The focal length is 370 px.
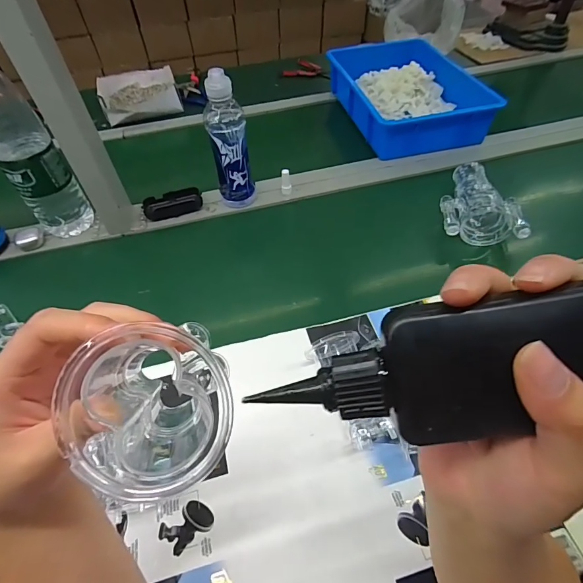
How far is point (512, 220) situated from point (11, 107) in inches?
31.71

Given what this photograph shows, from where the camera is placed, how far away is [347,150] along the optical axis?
1051 mm

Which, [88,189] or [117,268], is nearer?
[88,189]

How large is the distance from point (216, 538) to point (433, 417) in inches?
13.49

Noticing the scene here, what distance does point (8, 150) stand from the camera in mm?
589

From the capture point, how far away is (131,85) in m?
1.050

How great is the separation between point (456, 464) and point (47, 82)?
0.622 m

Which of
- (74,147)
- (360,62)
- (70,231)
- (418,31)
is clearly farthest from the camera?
(418,31)

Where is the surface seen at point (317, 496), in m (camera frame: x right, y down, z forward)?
(0.028, 0.218, 0.396)

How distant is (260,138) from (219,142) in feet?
1.424

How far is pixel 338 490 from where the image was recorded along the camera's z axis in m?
0.398

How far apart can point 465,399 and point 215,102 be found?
606 millimetres

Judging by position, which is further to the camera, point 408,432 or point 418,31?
point 418,31

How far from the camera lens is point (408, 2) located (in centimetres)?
109.9

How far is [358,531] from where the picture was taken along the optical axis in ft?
1.235

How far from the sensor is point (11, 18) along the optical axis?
17.16 inches

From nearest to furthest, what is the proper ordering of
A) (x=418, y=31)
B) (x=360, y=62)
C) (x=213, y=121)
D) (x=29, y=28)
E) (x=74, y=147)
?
(x=29, y=28), (x=74, y=147), (x=213, y=121), (x=360, y=62), (x=418, y=31)

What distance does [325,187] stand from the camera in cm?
75.9

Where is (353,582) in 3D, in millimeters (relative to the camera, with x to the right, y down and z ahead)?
(58, 276, 354)

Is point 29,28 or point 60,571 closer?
point 60,571

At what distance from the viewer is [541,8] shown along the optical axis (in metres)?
1.152

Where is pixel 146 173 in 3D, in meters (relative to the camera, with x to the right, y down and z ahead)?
(-0.389, -0.315, 1.000)

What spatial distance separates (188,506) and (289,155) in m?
0.911
